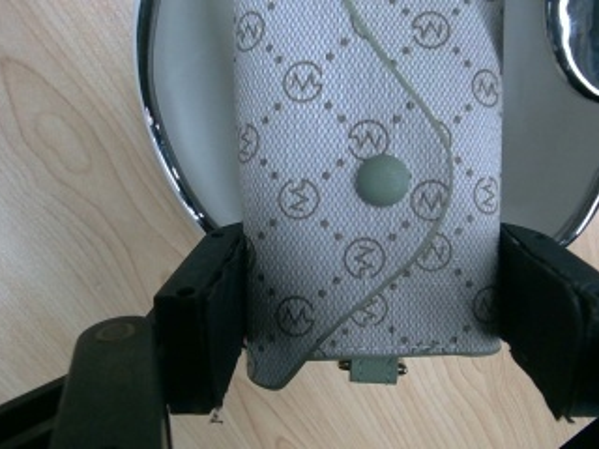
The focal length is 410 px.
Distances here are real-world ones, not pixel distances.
Measured point to point, the spot at 319,420 and the spot at 178,367 are 7.4 inches apart.
The distance between the camera and the spot at 392,113 comes out to 3.2 inches.
The distance from the camera to the spot at 337,197 is 3.3 inches.
The spot at 319,420 appears at a camera distance of 9.2 inches.
The distance between the lens and the spot at 482,335 is 3.4 inches.
